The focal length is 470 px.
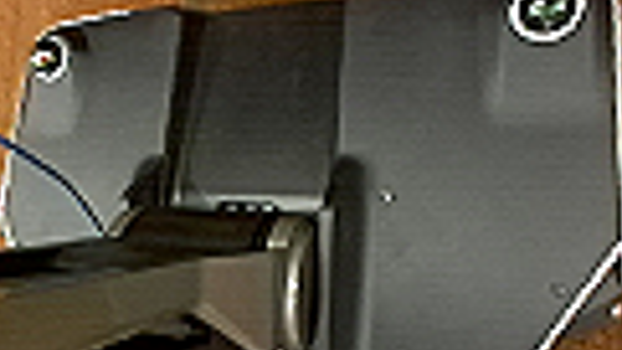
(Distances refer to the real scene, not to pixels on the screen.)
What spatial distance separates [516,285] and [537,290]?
0.015m

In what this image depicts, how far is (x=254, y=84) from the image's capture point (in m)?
0.503

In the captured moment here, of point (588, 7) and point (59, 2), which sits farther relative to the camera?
point (59, 2)

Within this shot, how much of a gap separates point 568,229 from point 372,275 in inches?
6.24

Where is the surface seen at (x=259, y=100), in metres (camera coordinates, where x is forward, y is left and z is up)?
(0.496, 0.055, 0.079)

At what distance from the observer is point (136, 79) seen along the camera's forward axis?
528mm

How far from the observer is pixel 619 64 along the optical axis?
385 millimetres

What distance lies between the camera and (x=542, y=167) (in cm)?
38.6

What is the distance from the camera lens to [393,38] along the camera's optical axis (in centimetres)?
43.6

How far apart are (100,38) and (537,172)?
1.618 feet

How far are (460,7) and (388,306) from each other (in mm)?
271

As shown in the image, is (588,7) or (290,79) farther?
(290,79)

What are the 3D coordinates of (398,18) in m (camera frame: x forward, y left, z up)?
(0.439, -0.081, 0.146)

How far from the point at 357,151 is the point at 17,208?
1.359ft

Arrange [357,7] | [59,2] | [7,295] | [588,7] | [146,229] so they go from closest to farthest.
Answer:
1. [7,295]
2. [146,229]
3. [588,7]
4. [357,7]
5. [59,2]

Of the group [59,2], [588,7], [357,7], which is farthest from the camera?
[59,2]

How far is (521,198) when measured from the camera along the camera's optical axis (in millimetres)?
385

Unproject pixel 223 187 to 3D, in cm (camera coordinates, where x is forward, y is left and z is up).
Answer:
(48.8, 9.2, -1.4)

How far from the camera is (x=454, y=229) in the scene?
38.8 cm

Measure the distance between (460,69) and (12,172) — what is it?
1.688ft

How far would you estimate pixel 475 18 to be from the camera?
0.419 meters

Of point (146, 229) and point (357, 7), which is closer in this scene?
point (146, 229)

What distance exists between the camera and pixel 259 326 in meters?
0.312
